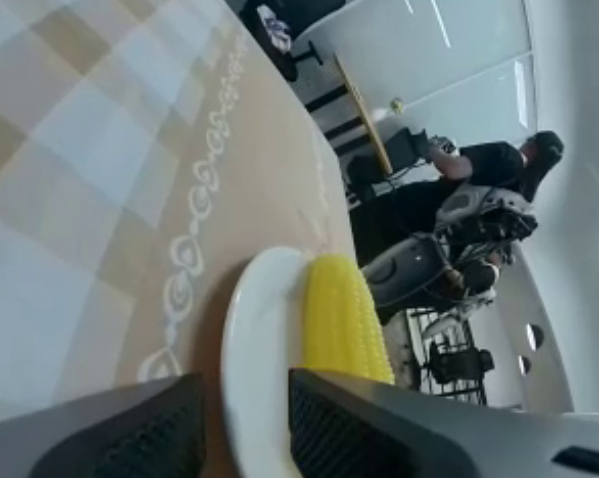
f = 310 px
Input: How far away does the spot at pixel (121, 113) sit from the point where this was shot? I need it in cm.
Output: 11.5 cm
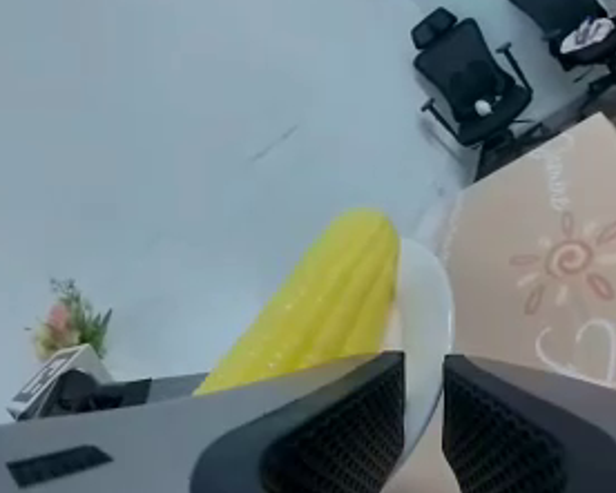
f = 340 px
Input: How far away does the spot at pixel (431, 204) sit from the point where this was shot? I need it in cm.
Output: 166.5 cm
